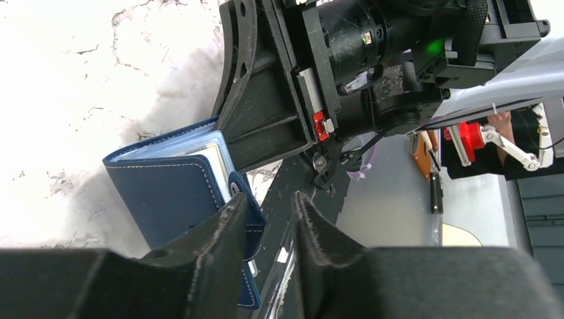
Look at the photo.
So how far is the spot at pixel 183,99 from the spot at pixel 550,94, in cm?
Approximately 37.2cm.
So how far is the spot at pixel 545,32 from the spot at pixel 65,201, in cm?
Approximately 34.0cm.
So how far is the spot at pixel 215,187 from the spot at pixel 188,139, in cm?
Approximately 4.0cm.
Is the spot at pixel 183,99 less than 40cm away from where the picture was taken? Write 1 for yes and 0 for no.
1
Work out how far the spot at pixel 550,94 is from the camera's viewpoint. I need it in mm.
Approximately 302mm.
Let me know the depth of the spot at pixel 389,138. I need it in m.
Approximately 0.598m.
